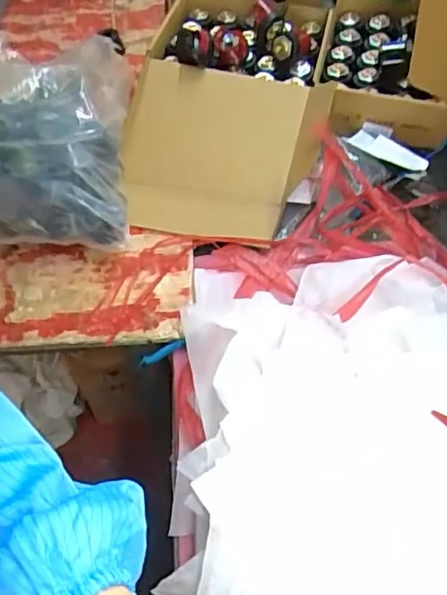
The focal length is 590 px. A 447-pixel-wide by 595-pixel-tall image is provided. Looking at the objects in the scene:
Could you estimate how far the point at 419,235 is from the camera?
0.698 m

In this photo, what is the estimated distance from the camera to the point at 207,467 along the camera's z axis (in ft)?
1.625

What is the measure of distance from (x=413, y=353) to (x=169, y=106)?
20.13 inches

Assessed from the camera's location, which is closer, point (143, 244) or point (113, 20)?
point (143, 244)

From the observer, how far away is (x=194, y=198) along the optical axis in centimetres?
80.0

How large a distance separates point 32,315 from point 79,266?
3.26 inches

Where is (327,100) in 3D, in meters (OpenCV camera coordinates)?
(0.130, -0.249, 0.746)

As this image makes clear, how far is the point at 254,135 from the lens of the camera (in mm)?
785

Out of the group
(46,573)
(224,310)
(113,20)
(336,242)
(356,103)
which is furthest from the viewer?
(113,20)

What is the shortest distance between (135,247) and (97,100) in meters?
0.188

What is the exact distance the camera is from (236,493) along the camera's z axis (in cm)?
49.6

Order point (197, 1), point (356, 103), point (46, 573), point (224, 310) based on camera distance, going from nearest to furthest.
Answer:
point (46, 573) → point (224, 310) → point (356, 103) → point (197, 1)

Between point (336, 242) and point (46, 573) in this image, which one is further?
point (336, 242)

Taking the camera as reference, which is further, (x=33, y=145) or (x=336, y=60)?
(x=336, y=60)

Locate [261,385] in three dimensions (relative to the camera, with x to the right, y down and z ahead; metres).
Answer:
(0.034, 0.080, 0.542)

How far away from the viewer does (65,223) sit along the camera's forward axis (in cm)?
66.0

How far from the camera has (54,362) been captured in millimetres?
997

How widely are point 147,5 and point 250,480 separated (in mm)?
929

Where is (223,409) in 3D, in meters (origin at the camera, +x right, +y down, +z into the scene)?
(0.000, 0.098, 0.517)

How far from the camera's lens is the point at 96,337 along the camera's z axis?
657 mm

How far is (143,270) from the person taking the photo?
705 millimetres

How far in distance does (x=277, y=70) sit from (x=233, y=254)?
14.02 inches

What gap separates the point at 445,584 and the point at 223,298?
1.057ft
